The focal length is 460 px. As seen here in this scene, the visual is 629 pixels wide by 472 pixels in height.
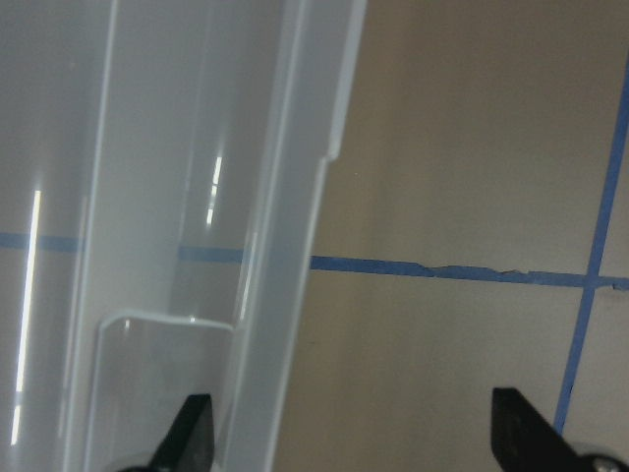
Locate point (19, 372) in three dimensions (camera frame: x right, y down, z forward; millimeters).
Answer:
(-206, 94, 315)

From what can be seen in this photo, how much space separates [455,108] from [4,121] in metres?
0.290

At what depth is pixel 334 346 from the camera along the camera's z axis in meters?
0.335

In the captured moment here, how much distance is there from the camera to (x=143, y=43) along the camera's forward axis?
283 mm

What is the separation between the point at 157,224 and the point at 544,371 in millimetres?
310

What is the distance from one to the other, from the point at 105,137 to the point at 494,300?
29.3 cm

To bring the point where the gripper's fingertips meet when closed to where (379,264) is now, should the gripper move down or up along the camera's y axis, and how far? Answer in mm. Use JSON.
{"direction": "up", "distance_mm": 38}

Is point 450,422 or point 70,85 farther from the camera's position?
point 450,422

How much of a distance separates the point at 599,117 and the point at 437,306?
175mm

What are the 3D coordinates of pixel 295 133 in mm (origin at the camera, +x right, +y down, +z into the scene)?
(-14, -68, 302)

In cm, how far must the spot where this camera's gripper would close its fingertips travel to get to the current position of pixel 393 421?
21.5

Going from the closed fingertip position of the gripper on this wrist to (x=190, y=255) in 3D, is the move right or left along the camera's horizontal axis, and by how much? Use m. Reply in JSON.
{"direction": "left", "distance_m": 0.098}

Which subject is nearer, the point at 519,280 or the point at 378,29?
the point at 378,29

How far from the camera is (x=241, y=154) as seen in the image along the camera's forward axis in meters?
0.302

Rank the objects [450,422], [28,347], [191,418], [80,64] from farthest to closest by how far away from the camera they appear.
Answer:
[450,422] → [28,347] → [80,64] → [191,418]

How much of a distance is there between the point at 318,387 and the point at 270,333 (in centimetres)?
5.6

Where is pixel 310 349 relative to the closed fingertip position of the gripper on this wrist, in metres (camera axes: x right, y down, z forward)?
(-0.016, 0.025, 0.173)

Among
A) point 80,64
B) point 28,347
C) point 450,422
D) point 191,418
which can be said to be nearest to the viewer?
point 191,418

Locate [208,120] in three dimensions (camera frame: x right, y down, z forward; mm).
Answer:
(-70, -75, 296)

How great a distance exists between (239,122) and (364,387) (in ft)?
0.695

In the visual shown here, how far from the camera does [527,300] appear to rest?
0.342 meters

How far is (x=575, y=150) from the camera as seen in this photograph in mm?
323

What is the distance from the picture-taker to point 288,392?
339mm

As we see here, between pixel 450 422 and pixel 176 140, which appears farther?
pixel 450 422

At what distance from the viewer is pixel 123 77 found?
28.5cm

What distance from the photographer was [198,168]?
301 millimetres

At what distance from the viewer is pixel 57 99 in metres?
0.284
